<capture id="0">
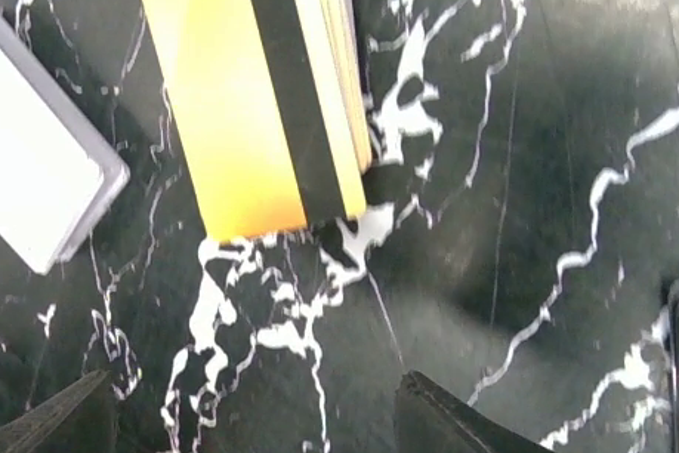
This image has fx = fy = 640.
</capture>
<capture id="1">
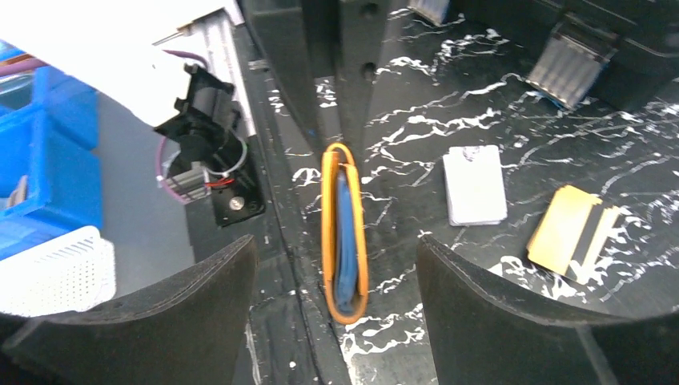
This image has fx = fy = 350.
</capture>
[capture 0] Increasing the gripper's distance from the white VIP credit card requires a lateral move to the right.
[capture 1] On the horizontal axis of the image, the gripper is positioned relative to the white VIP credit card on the left.
